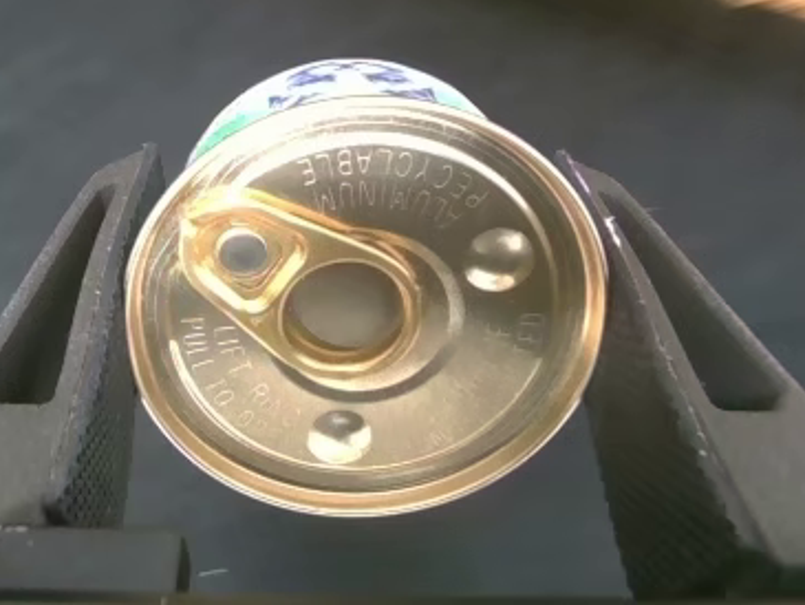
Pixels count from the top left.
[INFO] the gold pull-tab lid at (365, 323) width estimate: 6 centimeters
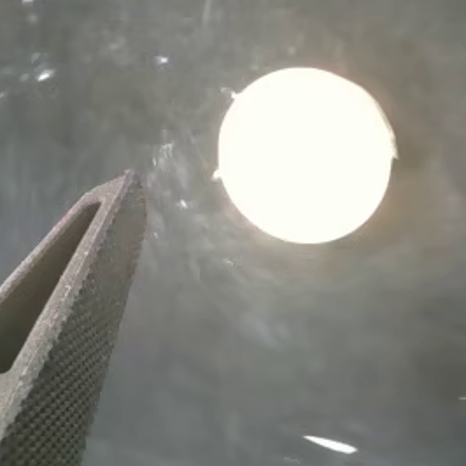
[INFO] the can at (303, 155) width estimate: 7 centimeters
